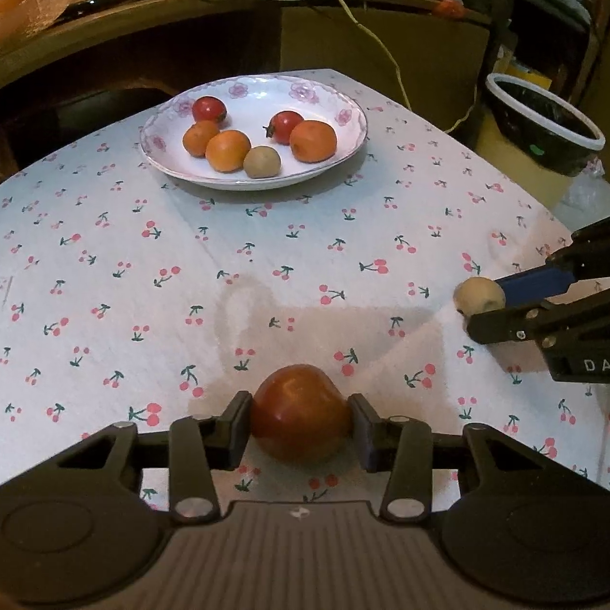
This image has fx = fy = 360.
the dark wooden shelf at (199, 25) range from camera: 347 millimetres
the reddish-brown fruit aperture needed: 39 millimetres
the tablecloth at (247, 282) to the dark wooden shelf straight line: 404 millimetres
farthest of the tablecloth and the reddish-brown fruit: The tablecloth
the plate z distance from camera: 252 millimetres
